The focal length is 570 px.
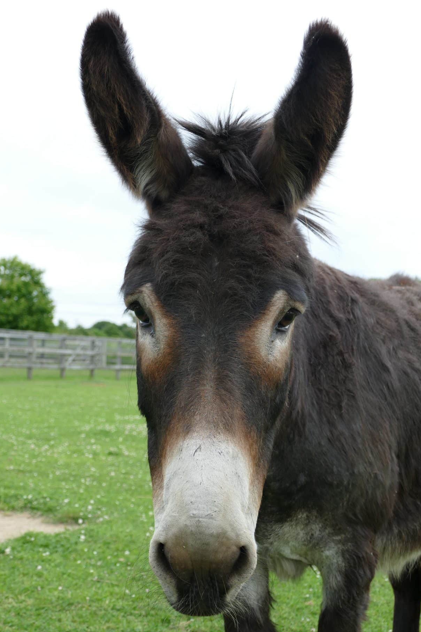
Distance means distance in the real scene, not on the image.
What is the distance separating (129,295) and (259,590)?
1935 mm

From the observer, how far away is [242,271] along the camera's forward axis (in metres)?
2.39

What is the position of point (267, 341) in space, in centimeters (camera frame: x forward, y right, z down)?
(243, 24, 11)

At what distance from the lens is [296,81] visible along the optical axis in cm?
277

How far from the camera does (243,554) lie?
195 centimetres

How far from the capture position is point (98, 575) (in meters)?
5.61

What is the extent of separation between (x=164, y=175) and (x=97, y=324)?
209 feet

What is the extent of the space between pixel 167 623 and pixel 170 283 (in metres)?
3.64

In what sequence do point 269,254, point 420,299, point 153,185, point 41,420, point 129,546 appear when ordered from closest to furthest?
point 269,254 → point 153,185 → point 420,299 → point 129,546 → point 41,420

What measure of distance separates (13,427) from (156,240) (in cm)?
1196

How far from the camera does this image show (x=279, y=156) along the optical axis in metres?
2.90

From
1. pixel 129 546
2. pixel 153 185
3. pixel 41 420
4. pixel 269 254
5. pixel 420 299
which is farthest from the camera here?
pixel 41 420

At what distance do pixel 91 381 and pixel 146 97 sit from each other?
29.1m

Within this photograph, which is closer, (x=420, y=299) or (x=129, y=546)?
(x=420, y=299)

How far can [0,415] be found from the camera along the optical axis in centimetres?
1491

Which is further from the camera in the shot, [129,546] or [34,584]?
[129,546]

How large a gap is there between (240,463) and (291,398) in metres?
0.97

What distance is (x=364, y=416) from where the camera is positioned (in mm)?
3224

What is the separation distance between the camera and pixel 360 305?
3.74m

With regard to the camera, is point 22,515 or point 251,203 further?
point 22,515

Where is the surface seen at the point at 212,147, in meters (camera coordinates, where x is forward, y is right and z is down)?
(3.03, 0.01, -0.90)

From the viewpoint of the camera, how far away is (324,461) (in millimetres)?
3014

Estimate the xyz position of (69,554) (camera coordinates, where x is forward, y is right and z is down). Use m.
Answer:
(6.06, -1.51, 2.56)
